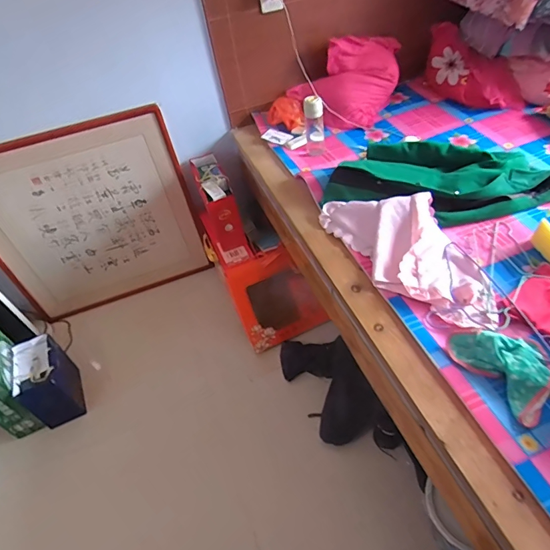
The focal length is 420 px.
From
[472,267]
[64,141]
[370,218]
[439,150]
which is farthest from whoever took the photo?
[64,141]

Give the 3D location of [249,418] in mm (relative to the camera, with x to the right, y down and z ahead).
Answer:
(-95, 564, 1645)

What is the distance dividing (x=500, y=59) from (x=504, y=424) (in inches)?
62.75

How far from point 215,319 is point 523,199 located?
1.433m

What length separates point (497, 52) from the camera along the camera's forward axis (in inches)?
68.10

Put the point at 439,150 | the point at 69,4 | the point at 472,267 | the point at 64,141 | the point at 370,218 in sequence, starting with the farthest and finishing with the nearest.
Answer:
the point at 69,4 → the point at 64,141 → the point at 439,150 → the point at 370,218 → the point at 472,267

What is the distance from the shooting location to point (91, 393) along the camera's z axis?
1.881 meters

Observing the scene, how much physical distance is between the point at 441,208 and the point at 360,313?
1.473 feet

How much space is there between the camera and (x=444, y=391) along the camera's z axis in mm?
891

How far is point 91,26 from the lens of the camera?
6.700 feet

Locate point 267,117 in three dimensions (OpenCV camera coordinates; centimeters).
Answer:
(-2.8, -65.3, 178.0)

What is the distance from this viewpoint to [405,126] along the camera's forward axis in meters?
1.711

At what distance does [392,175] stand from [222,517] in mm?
1300

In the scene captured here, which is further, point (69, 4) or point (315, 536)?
point (69, 4)

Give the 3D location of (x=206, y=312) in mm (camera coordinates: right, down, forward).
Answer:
(-335, 185, 2119)

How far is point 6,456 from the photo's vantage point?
1582mm

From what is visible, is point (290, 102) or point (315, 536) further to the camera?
point (290, 102)

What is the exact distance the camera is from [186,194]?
1.871m

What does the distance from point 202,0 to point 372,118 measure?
0.775 meters

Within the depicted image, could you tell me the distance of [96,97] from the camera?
222.9cm

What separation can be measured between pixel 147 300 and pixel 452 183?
4.884 ft

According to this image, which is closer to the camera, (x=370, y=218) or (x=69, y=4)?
(x=370, y=218)

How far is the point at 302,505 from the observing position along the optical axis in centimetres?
136.6
